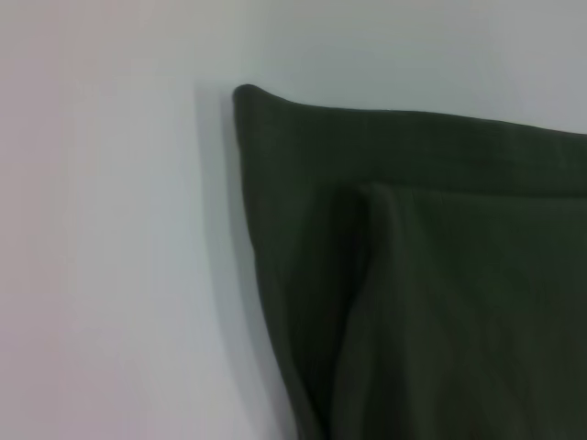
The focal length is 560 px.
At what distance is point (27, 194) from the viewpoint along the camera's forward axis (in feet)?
0.60

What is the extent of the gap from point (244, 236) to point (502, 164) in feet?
0.42

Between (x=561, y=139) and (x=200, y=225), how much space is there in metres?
0.19

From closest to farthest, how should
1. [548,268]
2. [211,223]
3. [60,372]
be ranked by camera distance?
[60,372], [211,223], [548,268]

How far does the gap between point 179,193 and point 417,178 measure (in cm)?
10.2

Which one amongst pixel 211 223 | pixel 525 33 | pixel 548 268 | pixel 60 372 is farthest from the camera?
pixel 525 33

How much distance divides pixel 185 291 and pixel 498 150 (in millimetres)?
159

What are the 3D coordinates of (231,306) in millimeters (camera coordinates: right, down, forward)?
(-19, 29, 195)

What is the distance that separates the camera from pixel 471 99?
27.1cm

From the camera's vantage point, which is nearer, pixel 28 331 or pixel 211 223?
pixel 28 331

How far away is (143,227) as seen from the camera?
0.19 meters

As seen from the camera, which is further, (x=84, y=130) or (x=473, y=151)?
(x=473, y=151)

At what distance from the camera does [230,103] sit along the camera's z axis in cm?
22.2

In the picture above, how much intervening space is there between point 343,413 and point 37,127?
0.14 m

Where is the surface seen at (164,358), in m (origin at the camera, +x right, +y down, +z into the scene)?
(-0.040, 0.044, 0.181)

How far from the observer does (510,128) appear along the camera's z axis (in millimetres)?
267

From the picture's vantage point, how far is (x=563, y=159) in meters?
0.28

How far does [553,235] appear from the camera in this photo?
0.25 m

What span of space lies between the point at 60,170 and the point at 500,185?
0.18 meters

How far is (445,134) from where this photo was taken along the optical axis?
251 millimetres

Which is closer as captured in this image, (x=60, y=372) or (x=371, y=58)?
(x=60, y=372)

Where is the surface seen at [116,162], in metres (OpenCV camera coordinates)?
(-0.060, -0.022, 0.197)

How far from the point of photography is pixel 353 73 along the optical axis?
24.9 cm
